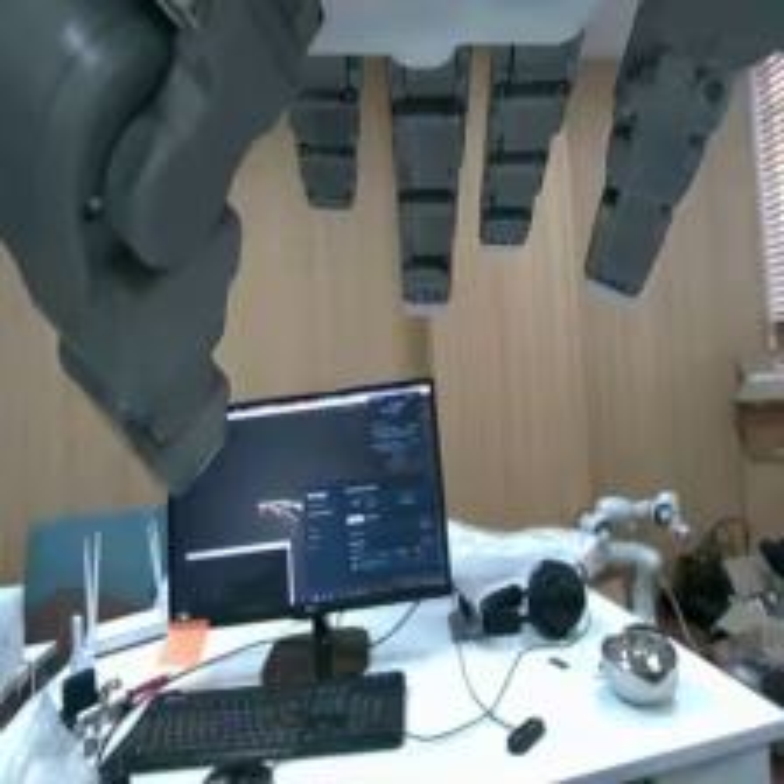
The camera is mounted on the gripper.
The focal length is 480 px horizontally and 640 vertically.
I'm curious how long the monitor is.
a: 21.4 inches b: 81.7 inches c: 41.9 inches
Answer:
a
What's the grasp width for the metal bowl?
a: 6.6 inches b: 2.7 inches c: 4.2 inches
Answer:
c
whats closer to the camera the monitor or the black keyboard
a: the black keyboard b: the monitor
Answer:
a
